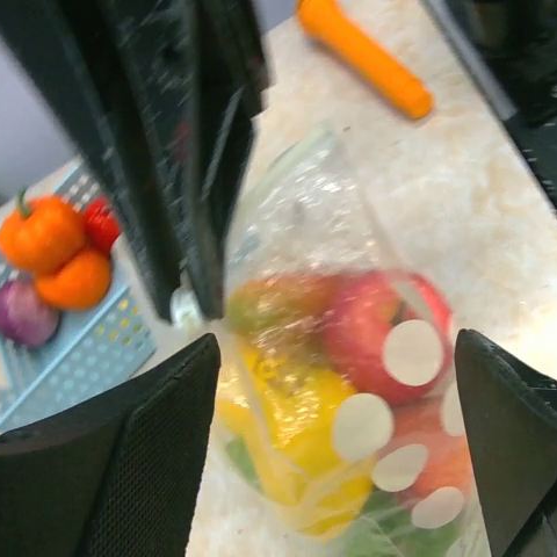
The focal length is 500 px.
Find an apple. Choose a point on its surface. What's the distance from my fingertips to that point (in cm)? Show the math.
Where the fingertips would meet: at (340, 344), depth ≈ 14.9 cm
Apple: at (388, 347), depth ≈ 22.2 cm
Ahead = object depth - fingertip depth = 22.2 - 14.9 = 7.3 cm
Right of the fingertips ≈ 2.1 cm
Down from the fingertips ≈ 1.1 cm
Total distance = √(ahead² + right² + down²) = √(7.3² + 2.1² + 1.1²) = 7.7 cm
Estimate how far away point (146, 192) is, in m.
0.149
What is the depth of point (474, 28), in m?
0.433
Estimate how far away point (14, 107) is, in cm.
71.1
